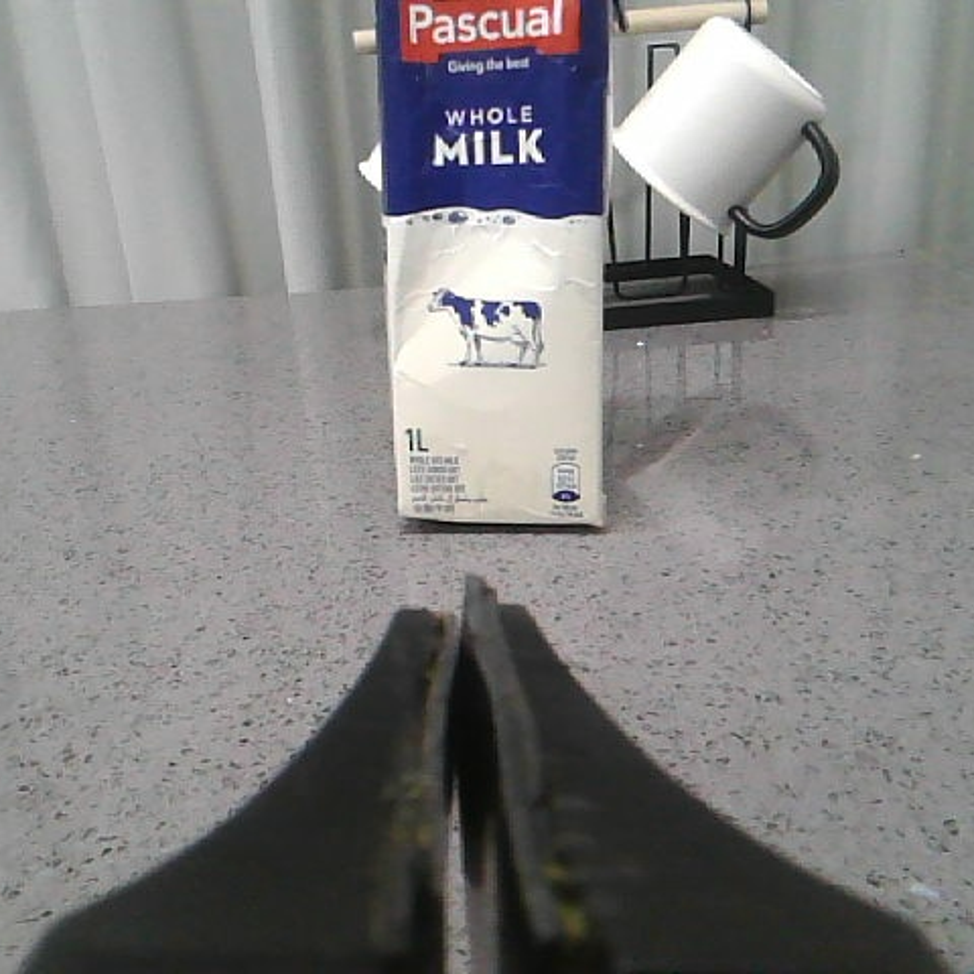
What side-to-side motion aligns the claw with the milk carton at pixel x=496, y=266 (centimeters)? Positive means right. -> 1.7
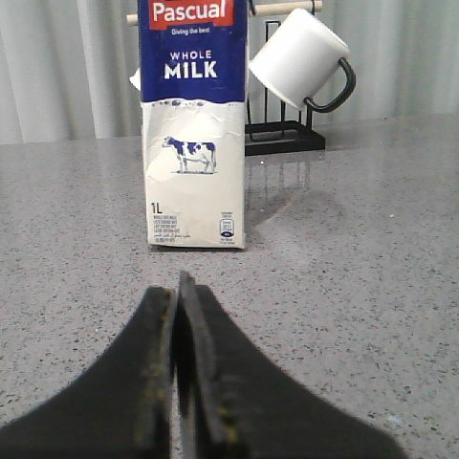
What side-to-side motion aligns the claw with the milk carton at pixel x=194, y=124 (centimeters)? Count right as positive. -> 1.7
